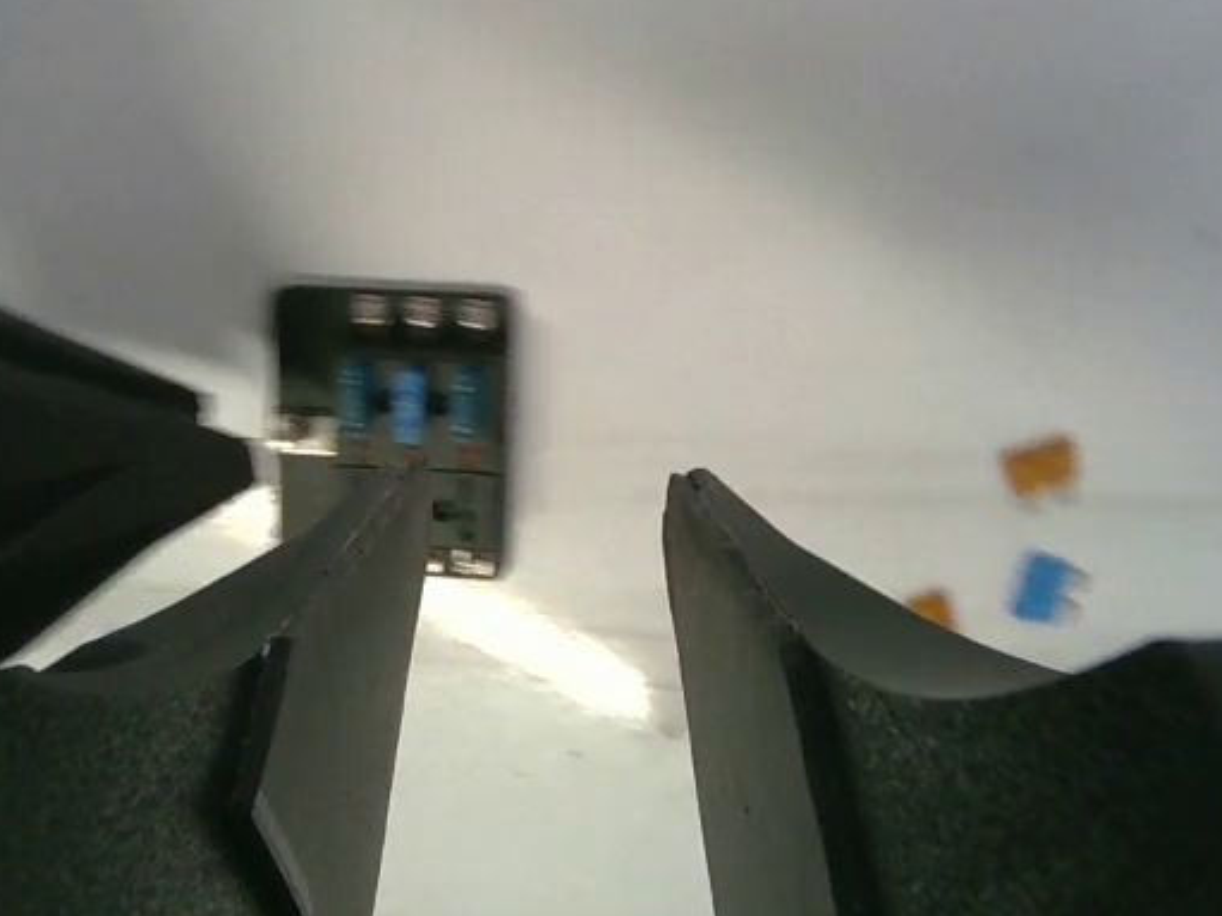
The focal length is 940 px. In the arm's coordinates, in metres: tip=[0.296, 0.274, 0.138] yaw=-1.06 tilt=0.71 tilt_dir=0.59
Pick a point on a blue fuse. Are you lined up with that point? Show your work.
Blue fuse: at (410, 388)
Going straight down, the gripper lands at: (577, 363)
Gap right in the image ≈ -0.047 m
Gap up in the image ≈ -0.006 m
Image right, in the arm's axes = (cos(yaw), sin(yaw)) = (cos(-1.06), sin(-1.06)) = (0.489, -0.872)
Image up, in the arm's axes = (-sin(yaw), cos(yaw)) = (0.872, 0.489)
Move = gap right * image right + gap up * image up = -0.047 * (0.489, -0.872) + (-0.006) * (0.872, 0.489) = (-0.028, 0.038) m
Target = tip + move = (0.296, 0.274) + (-0.028, 0.038) = (0.268, 0.312) m
Length of the move = sqrt((-0.028)^2 + 0.038^2) = 0.047 m
Lined up (within 0.02 m)? 0.047 >= 0.02, so no
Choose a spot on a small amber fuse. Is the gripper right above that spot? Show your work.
Small amber fuse: at (1039, 467)
Going straight down, the gripper lands at: (577, 363)
Gap right in the image ≈ 0.132 m
Gap up in the image ≈ -0.029 m
Image right, in the arm's axes = (cos(yaw), sin(yaw)) = (cos(-1.06), sin(-1.06)) = (0.489, -0.872)
Image up, in the arm's axes = (-sin(yaw), cos(yaw)) = (0.872, 0.489)
Move = gap right * image right + gap up * image up = 0.132 * (0.489, -0.872) + (-0.029) * (0.872, 0.489) = (0.039, -0.129) m
Target = tip + move = (0.296, 0.274) + (0.039, -0.129) = (0.335, 0.145) m
Length of the move = sqrt(0.039^2 + (-0.129)^2) = 0.135 m
Lined up (within 0.02 m)? 0.135 >= 0.02, so no
